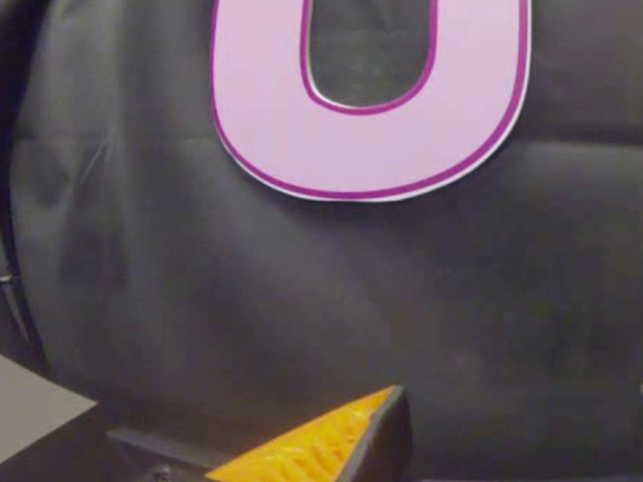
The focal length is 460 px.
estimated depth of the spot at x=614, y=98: 22 cm
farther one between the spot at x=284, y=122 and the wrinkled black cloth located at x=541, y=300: the spot at x=284, y=122
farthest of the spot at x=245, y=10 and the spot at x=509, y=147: the spot at x=245, y=10
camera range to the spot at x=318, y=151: 32 cm
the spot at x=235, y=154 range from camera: 35 cm
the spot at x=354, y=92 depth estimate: 30 cm
